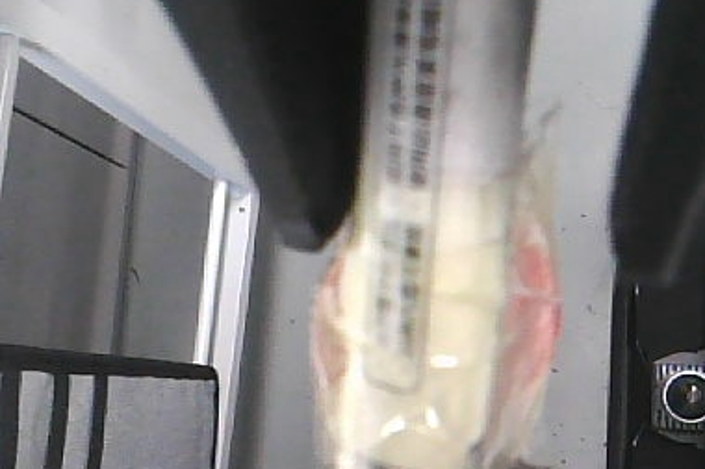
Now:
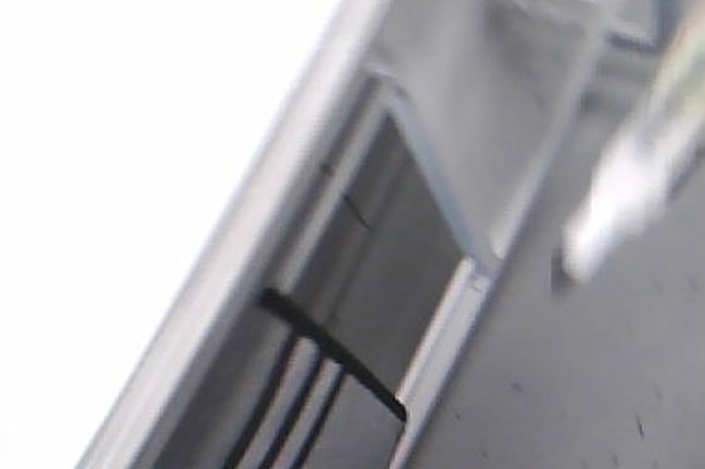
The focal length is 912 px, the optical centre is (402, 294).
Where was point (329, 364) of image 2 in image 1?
[80, 380]
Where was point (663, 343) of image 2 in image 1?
hidden
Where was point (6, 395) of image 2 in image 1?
out of view
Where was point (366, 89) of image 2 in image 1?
out of view
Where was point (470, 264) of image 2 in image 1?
[222, 185]
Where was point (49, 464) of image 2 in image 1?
out of view
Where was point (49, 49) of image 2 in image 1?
out of view
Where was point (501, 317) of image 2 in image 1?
hidden
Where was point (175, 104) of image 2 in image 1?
out of view
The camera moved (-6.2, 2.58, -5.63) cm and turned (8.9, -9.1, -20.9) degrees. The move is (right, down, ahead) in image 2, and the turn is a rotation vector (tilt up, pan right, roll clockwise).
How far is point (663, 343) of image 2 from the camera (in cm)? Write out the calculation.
Same point in image 1: hidden, so can't triangulate
Depth ~ 112.9 cm
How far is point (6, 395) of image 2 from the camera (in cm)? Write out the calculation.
Same point in image 1: out of view, so can't triangulate
Depth ~ 31.6 cm
